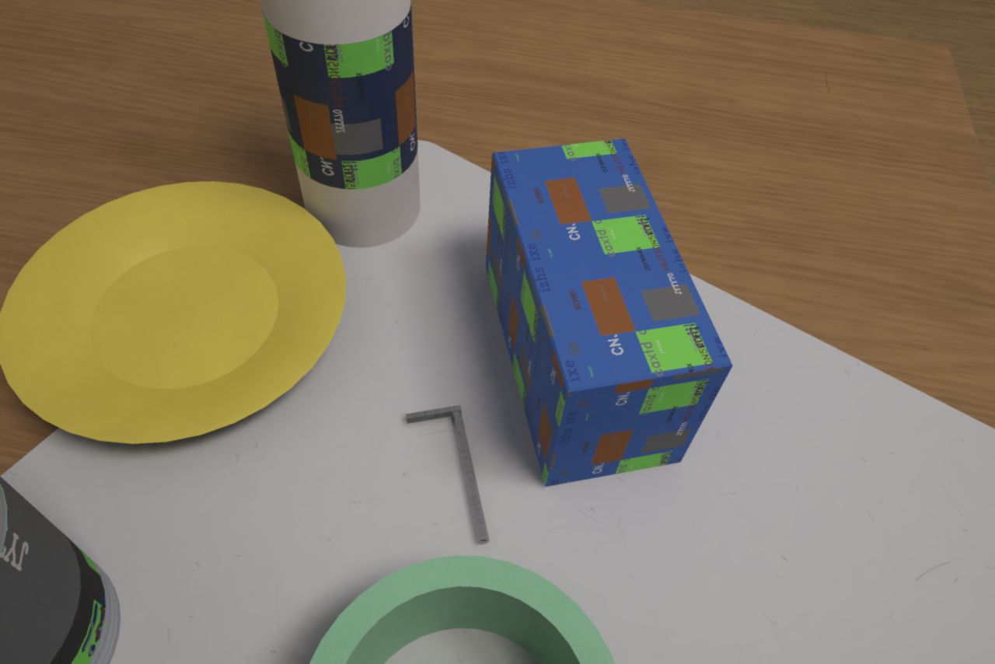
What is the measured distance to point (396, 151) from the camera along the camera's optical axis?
346 mm

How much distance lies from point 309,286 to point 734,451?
0.20 metres

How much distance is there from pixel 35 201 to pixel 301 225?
5.80 inches

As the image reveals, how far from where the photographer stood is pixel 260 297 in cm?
35.7

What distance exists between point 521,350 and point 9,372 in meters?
0.21

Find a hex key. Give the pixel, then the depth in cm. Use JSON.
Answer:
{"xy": [464, 463], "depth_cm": 31.1}

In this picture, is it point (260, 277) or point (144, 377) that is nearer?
point (144, 377)

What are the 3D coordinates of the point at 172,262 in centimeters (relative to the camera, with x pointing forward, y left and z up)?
(36.7, 15.8, 3.4)

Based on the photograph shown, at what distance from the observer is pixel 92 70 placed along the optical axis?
1.512ft

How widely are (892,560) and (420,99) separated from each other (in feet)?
1.14

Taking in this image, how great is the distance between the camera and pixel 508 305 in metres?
0.33

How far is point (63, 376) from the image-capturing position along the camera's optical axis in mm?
318

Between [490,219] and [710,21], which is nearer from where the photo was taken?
[490,219]

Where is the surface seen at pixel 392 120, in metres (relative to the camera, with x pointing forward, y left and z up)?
(0.331, 0.046, 0.093)

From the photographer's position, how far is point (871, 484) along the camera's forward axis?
31.9cm

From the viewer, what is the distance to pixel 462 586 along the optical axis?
0.24 meters

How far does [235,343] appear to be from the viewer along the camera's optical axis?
34.1 centimetres

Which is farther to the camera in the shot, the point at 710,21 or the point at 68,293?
the point at 710,21

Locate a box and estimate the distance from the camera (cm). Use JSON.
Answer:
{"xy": [597, 312], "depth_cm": 27.0}
